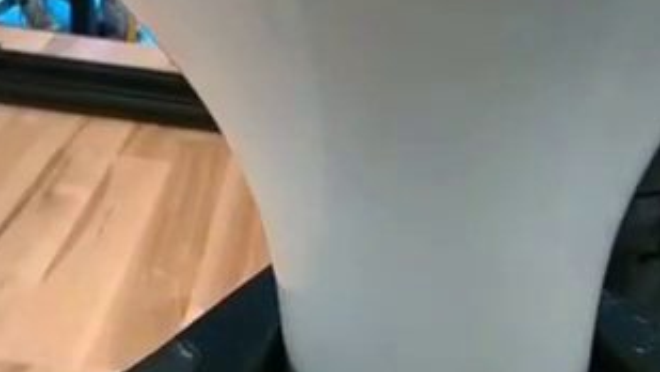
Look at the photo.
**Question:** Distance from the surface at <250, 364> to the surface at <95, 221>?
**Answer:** Around 0.400 metres, point to point.

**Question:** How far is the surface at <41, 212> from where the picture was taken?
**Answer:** That's 0.442 metres.

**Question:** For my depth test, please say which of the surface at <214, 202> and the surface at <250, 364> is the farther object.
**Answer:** I'd go with the surface at <214, 202>.

